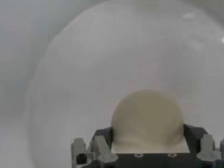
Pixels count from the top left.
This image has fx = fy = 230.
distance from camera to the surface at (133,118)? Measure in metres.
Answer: 0.22 metres
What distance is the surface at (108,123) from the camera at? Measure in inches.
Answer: 12 inches
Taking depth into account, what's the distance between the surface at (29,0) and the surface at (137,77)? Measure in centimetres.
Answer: 16 centimetres
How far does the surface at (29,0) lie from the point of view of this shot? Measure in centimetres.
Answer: 29 centimetres
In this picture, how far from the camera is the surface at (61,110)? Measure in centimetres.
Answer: 29 centimetres
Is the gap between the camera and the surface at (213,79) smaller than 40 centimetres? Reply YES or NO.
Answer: YES
